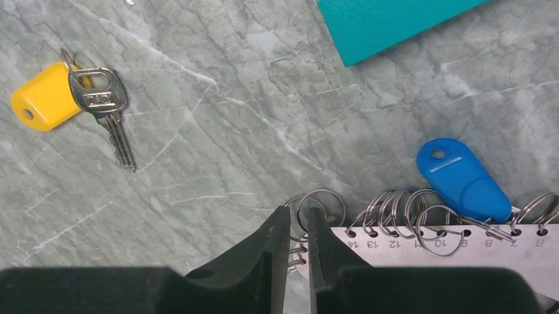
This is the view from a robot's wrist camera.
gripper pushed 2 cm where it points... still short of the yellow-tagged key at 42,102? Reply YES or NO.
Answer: YES.
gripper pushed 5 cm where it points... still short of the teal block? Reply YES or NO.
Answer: NO.
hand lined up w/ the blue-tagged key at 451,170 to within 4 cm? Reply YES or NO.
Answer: NO.
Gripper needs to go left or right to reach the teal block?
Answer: Right.
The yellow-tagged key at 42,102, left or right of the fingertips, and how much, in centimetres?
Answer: Left: 12.5 cm.
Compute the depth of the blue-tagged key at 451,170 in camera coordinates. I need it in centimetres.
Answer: 13.1 cm.
